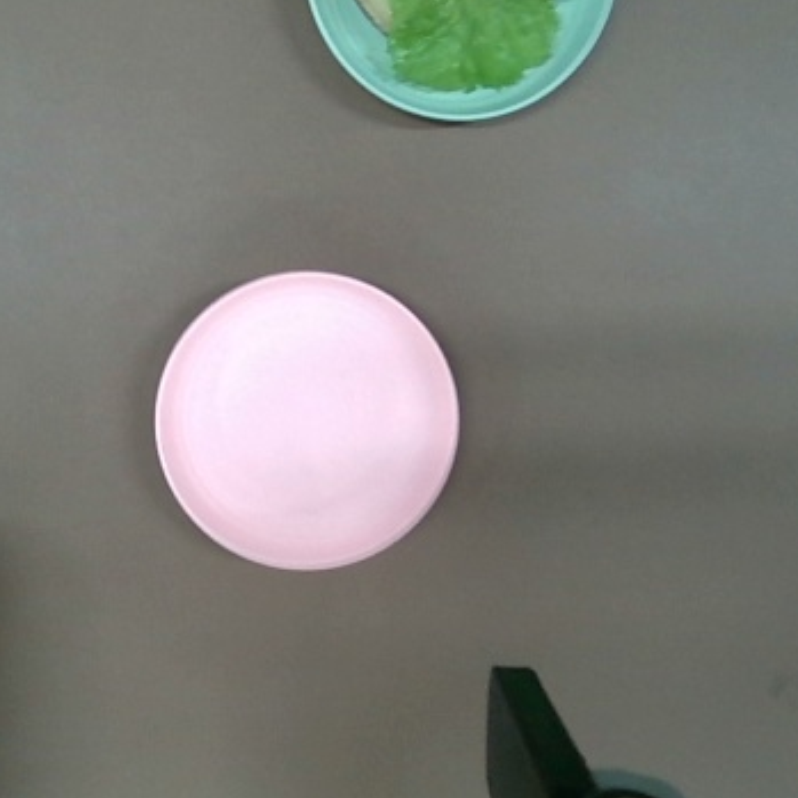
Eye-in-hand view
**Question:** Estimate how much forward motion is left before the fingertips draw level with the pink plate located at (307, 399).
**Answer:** about 17.3in

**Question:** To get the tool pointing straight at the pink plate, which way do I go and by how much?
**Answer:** 0.8in right, 0.6in up

